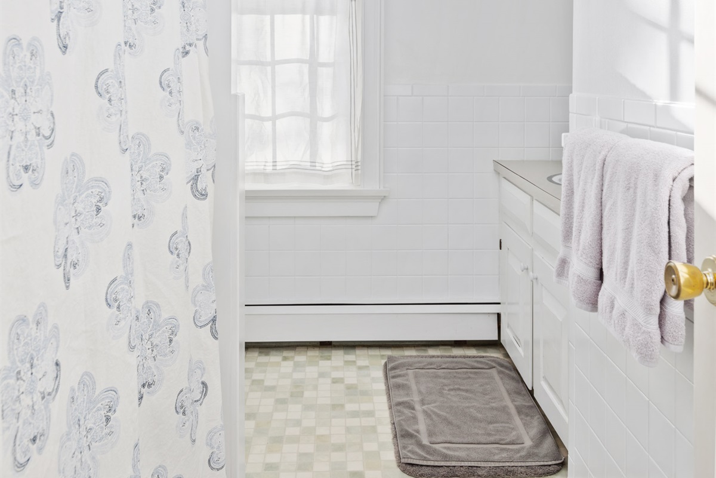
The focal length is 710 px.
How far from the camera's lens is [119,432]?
98cm

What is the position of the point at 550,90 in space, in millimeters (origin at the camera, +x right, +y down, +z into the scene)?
(938, -723, 3443)

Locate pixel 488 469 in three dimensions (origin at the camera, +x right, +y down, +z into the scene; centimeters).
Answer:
(42, 74, 228)

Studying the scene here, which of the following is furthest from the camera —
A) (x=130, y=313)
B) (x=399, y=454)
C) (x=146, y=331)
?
(x=399, y=454)

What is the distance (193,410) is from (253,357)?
2.14 metres

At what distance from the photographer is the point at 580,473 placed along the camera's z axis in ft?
6.08

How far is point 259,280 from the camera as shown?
11.6 ft

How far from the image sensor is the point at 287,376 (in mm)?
3188

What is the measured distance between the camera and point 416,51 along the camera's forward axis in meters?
3.40

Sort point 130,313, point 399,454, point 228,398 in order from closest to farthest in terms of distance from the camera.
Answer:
point 130,313 → point 228,398 → point 399,454

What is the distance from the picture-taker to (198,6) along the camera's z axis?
134 centimetres

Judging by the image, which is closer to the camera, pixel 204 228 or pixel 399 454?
pixel 204 228

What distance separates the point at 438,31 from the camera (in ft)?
11.1

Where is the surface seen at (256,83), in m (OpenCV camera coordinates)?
(-0.48, -0.74, 3.34)

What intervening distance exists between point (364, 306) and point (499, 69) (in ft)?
4.39

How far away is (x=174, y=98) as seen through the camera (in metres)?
1.22

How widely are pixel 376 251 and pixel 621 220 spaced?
2286 millimetres

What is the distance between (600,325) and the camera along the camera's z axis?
165 cm

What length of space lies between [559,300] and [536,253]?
1.17 feet

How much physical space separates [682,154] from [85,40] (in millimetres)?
906

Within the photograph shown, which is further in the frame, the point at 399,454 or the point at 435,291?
the point at 435,291

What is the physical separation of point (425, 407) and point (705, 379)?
1979 millimetres

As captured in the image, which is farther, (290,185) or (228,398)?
(290,185)
